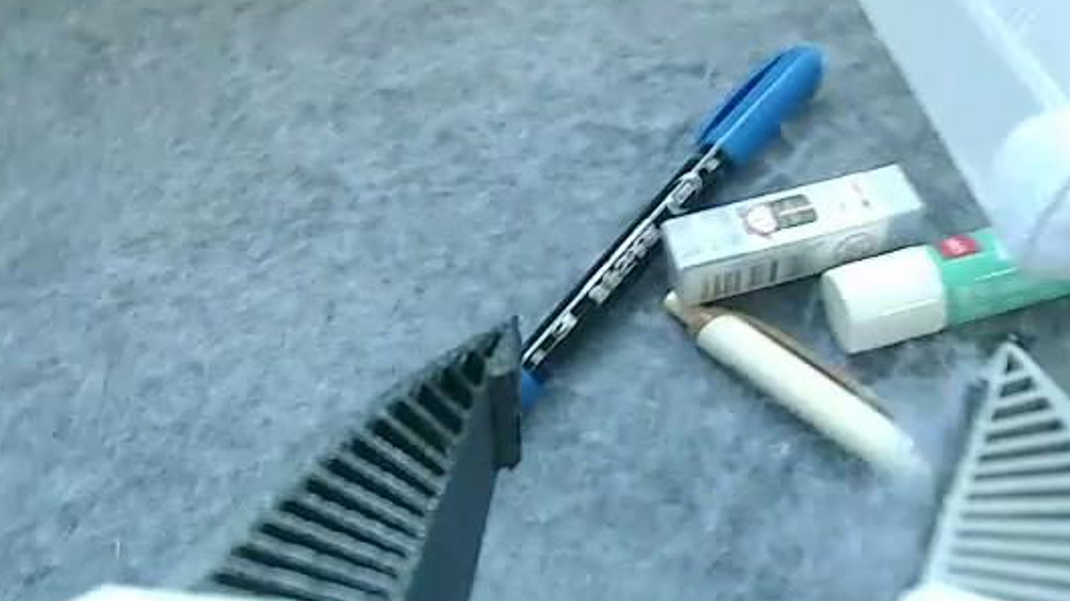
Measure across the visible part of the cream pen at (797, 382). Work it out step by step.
True span ~ 1.4 cm
Endpoints: (783, 404), (815, 357)
Apparent span = sqrt((815 - 783)**2 + (404 - 357)**2) = 57 px
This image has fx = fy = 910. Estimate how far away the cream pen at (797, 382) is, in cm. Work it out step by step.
Distance = focal length * true span / apparent span = 910 * 1.4 / 57 = 22.4 cm
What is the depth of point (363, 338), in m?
0.23
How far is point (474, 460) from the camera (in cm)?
11.1
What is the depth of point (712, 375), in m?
0.22
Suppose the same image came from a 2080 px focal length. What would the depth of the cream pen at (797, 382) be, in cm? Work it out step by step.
Distance = focal length * true span / apparent span = 2080 * 1.4 / 57 = 51.1 cm
